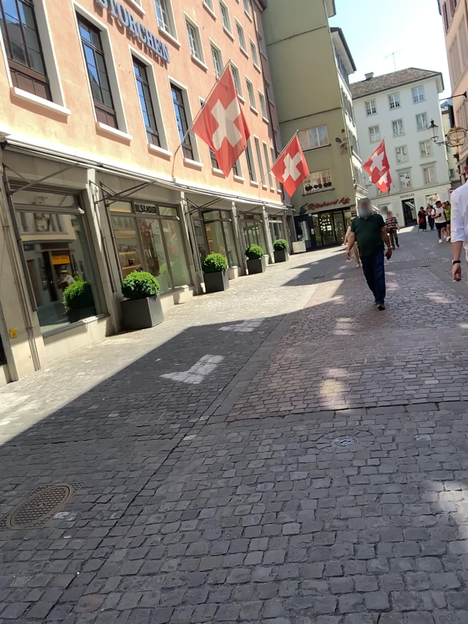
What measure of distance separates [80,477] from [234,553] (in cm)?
154

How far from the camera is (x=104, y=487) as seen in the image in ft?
10.6

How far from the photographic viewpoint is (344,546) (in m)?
2.19

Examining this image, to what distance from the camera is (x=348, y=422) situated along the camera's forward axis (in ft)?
11.7

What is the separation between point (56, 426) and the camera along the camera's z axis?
4594 mm

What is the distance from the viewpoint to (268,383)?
4879 mm

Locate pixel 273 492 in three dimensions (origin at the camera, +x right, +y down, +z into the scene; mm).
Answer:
(203, 972, 2781)

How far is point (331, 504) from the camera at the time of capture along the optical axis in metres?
2.53

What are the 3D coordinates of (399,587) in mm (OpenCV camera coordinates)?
(597, 1005, 1890)

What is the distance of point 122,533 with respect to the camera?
2668mm

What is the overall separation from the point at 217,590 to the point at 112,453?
1.89 meters

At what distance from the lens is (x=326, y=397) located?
416cm

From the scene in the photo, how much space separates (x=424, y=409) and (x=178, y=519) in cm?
182

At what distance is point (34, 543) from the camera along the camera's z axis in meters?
2.74

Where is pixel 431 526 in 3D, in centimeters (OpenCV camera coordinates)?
(84, 92, 222)

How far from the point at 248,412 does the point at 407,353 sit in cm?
170
